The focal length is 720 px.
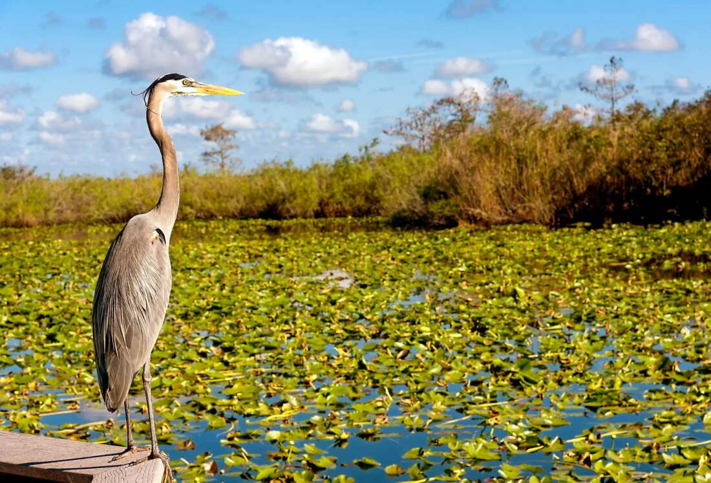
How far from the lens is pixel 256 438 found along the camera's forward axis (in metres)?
4.07

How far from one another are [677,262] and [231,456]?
25.0ft

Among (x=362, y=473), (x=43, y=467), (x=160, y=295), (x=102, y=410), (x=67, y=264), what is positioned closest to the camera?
(x=43, y=467)

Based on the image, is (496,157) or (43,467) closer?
(43,467)

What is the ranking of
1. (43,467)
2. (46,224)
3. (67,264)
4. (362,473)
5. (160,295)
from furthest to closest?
(46,224) > (67,264) > (362,473) > (160,295) > (43,467)

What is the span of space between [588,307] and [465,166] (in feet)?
27.2

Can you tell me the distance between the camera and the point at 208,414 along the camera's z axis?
443cm

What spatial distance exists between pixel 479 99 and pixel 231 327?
2206 centimetres

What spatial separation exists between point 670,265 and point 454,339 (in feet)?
15.0

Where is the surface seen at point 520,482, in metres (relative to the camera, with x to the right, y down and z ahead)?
(0.77, 1.13, 3.38)

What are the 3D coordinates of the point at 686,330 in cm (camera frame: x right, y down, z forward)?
(271, 73, 590)

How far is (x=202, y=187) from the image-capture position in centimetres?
2159

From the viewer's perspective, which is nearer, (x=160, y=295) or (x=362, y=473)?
(x=160, y=295)

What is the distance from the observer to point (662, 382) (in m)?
4.89

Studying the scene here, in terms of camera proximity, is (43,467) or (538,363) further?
(538,363)

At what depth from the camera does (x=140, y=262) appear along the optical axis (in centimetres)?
293

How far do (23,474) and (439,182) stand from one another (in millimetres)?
13292

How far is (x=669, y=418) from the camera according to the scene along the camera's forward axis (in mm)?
4164

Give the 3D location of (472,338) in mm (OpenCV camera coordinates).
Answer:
(961, 799, 5938)

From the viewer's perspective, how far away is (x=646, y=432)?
4.00 m

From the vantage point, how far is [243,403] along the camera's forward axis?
15.1 feet

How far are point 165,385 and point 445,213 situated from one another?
10.5 metres

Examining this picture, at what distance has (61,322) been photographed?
6742 mm
